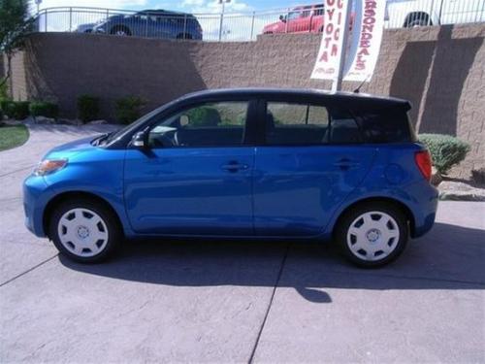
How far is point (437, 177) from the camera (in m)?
7.29
